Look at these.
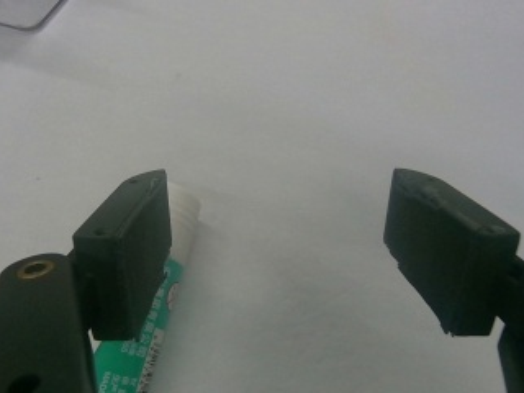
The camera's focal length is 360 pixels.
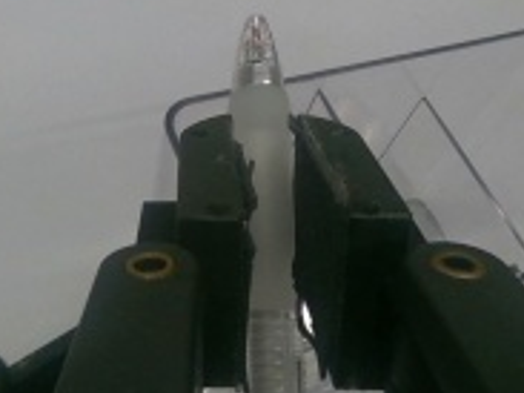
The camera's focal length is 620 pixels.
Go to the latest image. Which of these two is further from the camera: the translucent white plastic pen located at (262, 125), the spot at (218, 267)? The translucent white plastic pen located at (262, 125)
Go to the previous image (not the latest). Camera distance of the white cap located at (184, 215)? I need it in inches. About 5.0 inches
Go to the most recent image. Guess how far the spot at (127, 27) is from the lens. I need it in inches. About 11.2 inches
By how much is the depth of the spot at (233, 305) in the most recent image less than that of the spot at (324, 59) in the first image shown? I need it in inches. 4.5 inches
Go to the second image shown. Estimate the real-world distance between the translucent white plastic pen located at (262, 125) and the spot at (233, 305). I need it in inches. About 1.4 inches
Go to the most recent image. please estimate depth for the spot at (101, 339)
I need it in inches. About 2.4 inches
